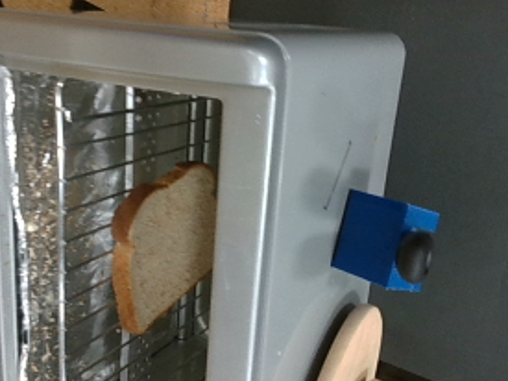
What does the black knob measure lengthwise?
Around 0.9 in
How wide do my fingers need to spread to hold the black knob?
Around 0.6 in
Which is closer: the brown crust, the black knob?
The black knob
